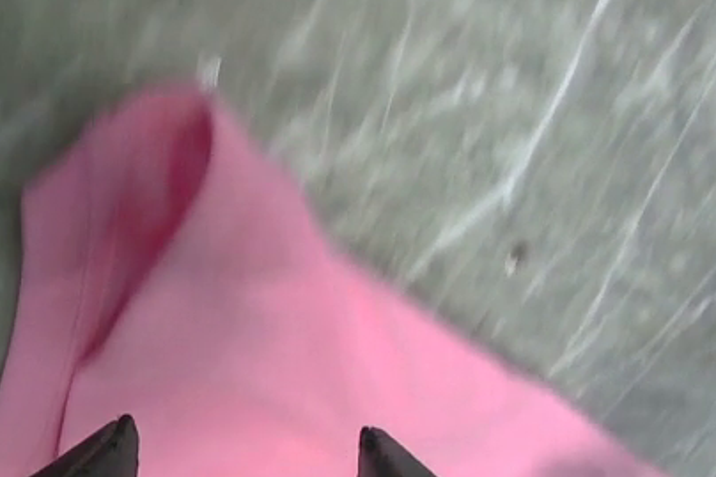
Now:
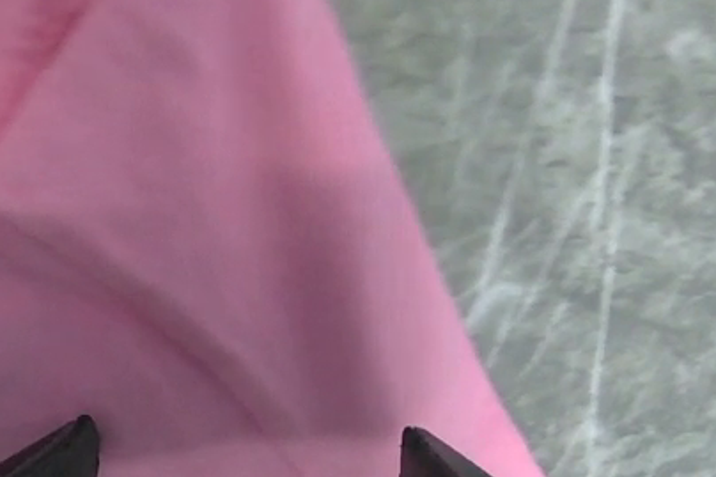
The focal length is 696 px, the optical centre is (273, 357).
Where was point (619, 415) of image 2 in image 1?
[646, 227]
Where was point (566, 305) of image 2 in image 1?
[672, 118]
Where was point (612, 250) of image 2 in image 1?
[703, 96]
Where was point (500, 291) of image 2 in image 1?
[659, 81]
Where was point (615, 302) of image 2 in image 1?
[686, 136]
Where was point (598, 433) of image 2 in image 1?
[633, 232]
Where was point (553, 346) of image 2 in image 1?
[654, 144]
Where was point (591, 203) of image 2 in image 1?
[714, 52]
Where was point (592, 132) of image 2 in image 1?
out of view
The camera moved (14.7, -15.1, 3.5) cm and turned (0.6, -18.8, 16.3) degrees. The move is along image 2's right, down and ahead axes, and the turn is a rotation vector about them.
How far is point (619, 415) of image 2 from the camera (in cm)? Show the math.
Match in image 1: (646, 227)
Lens distortion: small
Without the rotation = (646, 227) rotated by (-0.6, 18.8, -16.3) degrees = (939, 36)
Disparity in y = 36 - 415 = -379 px
Pixels from centre = 36 - 357 = -321 px
Depth = (focal length * move down - pixels from centre * move ahead) / disparity = (696 * (-15.1) - (-321) * 3.5) / (-379) = (-10509.6 - (-1123.5)) / (-379) = -9386.1 / (-379) = 24.8 cm
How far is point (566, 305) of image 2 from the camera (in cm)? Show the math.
Match in image 1: (672, 118)
Lens distortion: small
Without the rotation = (672, 118) rotated by (-0.6, 18.8, -16.3) degrees = (934, -108)
Disparity in y = -108 - 305 = -413 px
Pixels from centre = -108 - 357 = -465 px
Depth = (focal length * move down - pixels from centre * move ahead) / disparity = (696 * (-15.1) - (-465) * 3.5) / (-413) = (-10509.6 - (-1627.5)) / (-413) = -8882.1 / (-413) = 21.5 cm
